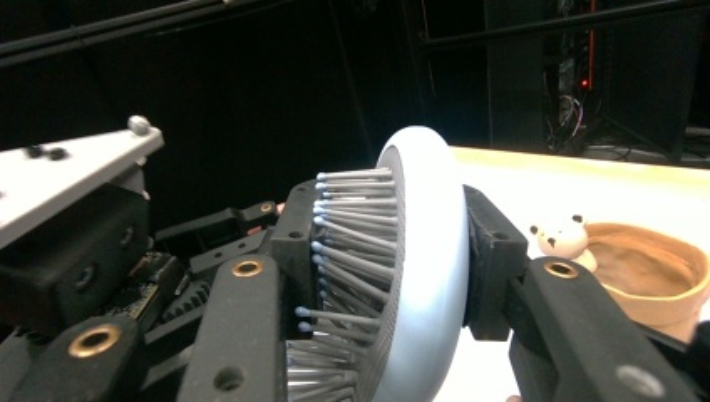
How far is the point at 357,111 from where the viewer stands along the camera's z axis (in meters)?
1.429

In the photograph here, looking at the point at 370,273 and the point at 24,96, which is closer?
the point at 370,273

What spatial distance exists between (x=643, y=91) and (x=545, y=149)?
39.7cm

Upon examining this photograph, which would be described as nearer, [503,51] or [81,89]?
[81,89]

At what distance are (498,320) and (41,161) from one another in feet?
0.450

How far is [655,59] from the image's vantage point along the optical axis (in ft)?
4.278

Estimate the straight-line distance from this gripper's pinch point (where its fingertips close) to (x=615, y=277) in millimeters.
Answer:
216

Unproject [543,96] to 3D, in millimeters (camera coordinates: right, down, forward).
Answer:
(753, -416, 1441)

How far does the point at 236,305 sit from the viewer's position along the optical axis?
6.1 cm

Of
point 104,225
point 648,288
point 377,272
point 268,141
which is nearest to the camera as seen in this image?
point 377,272

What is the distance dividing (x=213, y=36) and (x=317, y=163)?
538mm

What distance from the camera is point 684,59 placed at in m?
1.187

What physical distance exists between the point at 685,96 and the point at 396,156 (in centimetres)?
161.4

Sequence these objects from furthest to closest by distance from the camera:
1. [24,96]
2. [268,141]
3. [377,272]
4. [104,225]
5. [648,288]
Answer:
[268,141]
[24,96]
[648,288]
[104,225]
[377,272]

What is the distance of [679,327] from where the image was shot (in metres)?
0.193

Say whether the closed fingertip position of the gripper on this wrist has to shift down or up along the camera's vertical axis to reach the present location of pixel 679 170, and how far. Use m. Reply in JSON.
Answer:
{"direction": "up", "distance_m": 0.042}

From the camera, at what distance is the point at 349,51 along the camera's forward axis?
134.3cm

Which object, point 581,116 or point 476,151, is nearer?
point 476,151

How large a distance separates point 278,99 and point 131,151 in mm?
1141

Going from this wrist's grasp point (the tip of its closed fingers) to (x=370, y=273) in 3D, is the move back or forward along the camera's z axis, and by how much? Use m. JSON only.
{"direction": "back", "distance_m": 0.028}

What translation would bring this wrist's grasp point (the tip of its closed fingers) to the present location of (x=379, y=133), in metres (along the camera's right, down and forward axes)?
(0.096, -0.289, 1.411)

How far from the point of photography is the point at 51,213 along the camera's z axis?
0.100 meters

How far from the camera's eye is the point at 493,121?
135.9 cm

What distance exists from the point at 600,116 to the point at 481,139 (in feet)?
2.346

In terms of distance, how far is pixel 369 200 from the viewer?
9.7 centimetres

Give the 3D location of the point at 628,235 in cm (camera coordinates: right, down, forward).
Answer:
(18.0, 2.3, 23.7)

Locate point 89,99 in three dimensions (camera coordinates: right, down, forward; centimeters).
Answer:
(-63.9, -24.5, 87.3)
